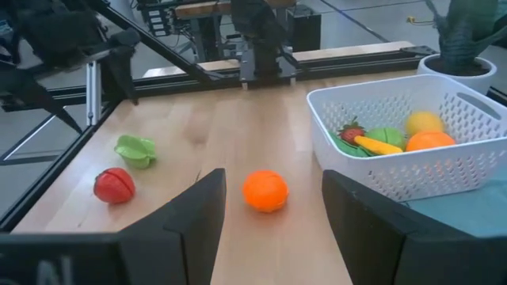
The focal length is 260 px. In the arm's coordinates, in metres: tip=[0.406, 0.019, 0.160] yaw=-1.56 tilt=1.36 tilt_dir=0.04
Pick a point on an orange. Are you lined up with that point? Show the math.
Orange: at (264, 186)
Spot straight below the gripper: below the picture
Gap right in the picture: about -0.013 m
Gap up in the picture: about 0.136 m
Picture right, in the arm's axes = (cos(yaw), sin(yaw)) = (cos(-1.56), sin(-1.56)) = (0.011, -1.000)
Picture up, in the arm's axes = (-sin(yaw), cos(yaw)) = (1.000, 0.011)
Move = gap right * picture right + gap up * picture up = -0.013 * (0.011, -1.000) + 0.136 * (1.000, 0.011) = (0.136, 0.014) m
New position = tip + move = (0.406, 0.019) + (0.136, 0.014) = (0.542, 0.033) m
Length of the move = sqrt(0.136^2 + 0.014^2) = 0.137 m
Lined up (within 0.02 m)? 0.137 >= 0.02, so no
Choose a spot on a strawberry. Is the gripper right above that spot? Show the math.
Strawberry: at (352, 130)
Spot straight below the gripper: below the picture
Gap right in the picture: about 0.114 m
Gap up in the picture: about 0.228 m
Picture right, in the arm's axes = (cos(yaw), sin(yaw)) = (cos(-1.56), sin(-1.56)) = (0.011, -1.000)
Picture up, in the arm's axes = (-sin(yaw), cos(yaw)) = (1.000, 0.011)
Move = gap right * picture right + gap up * picture up = 0.114 * (0.011, -1.000) + 0.228 * (1.000, 0.011) = (0.229, -0.111) m
New position = tip + move = (0.406, 0.019) + (0.229, -0.111) = (0.635, -0.092) m
Length of the move = sqrt(0.229^2 + (-0.111)^2) = 0.254 m
Lined up (within 0.02 m)? 0.254 >= 0.02, so no
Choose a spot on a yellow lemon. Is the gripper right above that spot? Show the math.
Yellow lemon: at (423, 121)
Spot straight below the gripper: below the picture
Gap right in the picture: about 0.207 m
Gap up in the picture: about 0.223 m
Picture right, in the arm's axes = (cos(yaw), sin(yaw)) = (cos(-1.56), sin(-1.56)) = (0.011, -1.000)
Picture up, in the arm's axes = (-sin(yaw), cos(yaw)) = (1.000, 0.011)
Move = gap right * picture right + gap up * picture up = 0.207 * (0.011, -1.000) + 0.223 * (1.000, 0.011) = (0.225, -0.205) m
New position = tip + move = (0.406, 0.019) + (0.225, -0.205) = (0.631, -0.186) m
Length of the move = sqrt(0.225^2 + (-0.205)^2) = 0.304 m
Lined up (within 0.02 m)? 0.304 >= 0.02, so no
